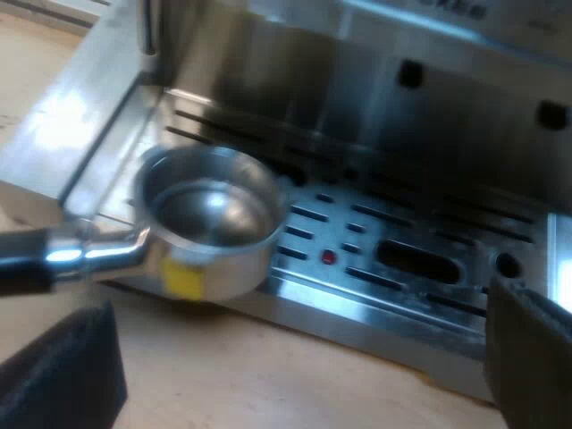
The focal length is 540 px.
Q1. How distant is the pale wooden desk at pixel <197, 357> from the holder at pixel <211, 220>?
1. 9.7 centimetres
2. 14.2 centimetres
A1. 1

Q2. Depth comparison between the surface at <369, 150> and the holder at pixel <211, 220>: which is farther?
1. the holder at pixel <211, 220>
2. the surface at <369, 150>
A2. 2

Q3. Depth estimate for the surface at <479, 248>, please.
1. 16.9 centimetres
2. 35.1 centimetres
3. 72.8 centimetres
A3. 2

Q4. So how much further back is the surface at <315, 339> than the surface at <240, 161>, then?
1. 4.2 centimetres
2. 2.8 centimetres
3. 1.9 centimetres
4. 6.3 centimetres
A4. 4

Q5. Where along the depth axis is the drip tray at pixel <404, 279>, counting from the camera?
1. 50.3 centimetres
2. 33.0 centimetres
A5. 2

